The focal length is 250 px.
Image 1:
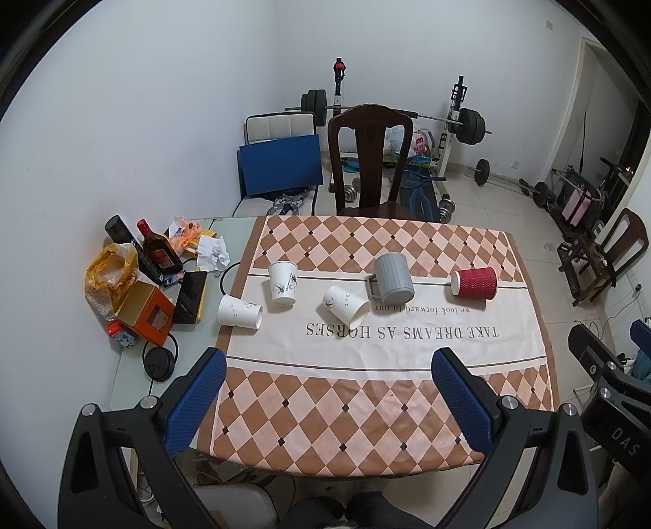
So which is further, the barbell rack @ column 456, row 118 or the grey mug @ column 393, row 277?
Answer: The barbell rack is more distant.
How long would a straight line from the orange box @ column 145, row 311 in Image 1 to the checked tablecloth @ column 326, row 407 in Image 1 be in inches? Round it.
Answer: Roughly 18 in.
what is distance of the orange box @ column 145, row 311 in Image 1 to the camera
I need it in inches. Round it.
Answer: Somewhere near 18 in.
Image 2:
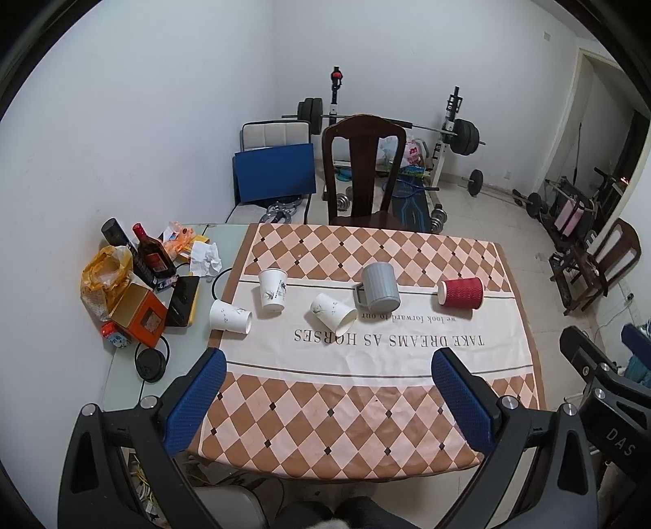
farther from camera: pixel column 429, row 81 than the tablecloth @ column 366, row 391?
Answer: yes
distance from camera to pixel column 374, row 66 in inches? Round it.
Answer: Estimated at 62 in.
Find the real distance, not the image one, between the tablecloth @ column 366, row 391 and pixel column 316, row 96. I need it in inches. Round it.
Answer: Straight line: 92 in.
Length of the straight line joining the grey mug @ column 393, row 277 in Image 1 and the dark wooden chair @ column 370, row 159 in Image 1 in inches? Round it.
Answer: Somewhere around 32 in.
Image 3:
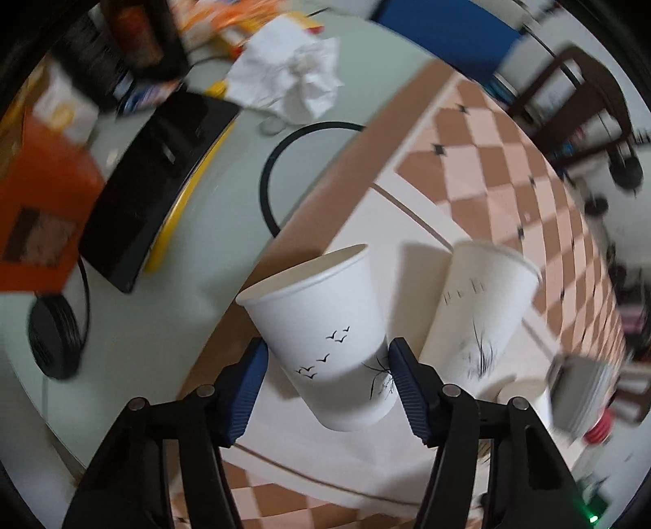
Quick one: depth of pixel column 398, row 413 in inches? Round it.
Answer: 7 in, roughly.
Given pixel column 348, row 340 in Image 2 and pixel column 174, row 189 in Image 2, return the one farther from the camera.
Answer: Pixel column 174, row 189 in Image 2 sits farther back.
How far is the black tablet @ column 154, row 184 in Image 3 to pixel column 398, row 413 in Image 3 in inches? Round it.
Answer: About 10 in.
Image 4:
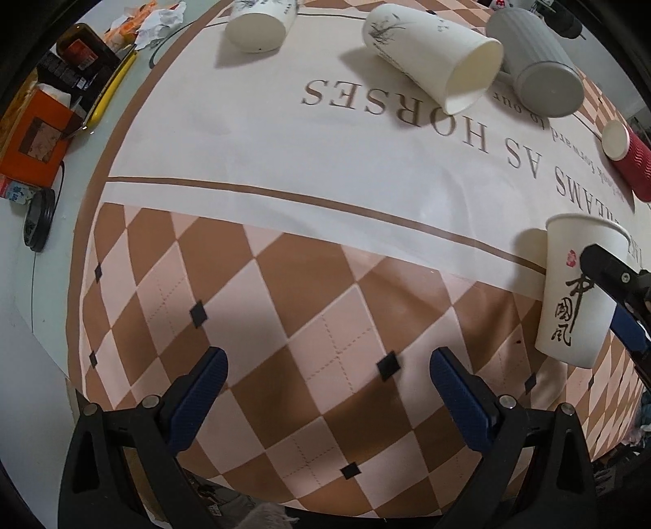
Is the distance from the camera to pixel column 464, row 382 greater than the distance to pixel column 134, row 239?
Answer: no
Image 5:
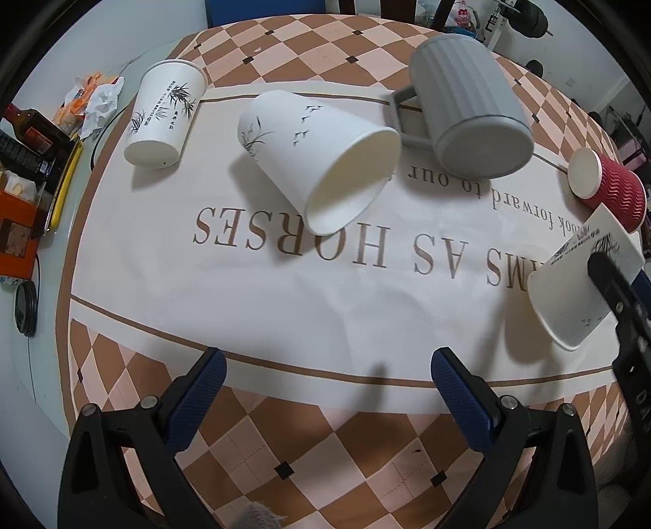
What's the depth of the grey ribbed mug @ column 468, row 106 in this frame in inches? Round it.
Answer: The camera is 4 in from the grey ribbed mug @ column 468, row 106.
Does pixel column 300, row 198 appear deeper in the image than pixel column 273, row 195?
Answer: no
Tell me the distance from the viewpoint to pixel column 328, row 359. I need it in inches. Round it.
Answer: That's 6 in.
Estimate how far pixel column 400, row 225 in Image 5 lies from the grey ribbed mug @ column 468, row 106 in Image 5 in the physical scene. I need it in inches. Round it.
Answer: I get 4 in.
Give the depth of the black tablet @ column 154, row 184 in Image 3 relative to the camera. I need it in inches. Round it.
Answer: Roughly 5 in from the viewpoint.
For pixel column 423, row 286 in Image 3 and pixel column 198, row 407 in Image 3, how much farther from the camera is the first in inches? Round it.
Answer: Roughly 5 in.
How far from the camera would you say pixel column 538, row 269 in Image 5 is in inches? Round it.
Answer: Approximately 6 in.
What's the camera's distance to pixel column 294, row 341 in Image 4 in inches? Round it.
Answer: 6 in or so.
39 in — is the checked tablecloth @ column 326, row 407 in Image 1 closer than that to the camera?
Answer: yes
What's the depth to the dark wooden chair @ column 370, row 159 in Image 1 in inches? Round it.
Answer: It's 44 in away.
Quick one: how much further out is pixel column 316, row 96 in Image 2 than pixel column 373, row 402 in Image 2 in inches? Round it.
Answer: Pixel column 316, row 96 in Image 2 is 54 in farther back.
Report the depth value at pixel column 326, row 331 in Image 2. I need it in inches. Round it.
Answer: I'd estimate 23 in.
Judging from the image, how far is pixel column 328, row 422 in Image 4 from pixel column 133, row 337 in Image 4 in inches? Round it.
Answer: Best guess: 6 in.
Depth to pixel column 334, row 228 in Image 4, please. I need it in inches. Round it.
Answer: It's roughly 6 in from the lens.
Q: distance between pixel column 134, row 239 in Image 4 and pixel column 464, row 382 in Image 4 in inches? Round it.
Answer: Looks like 9 in.
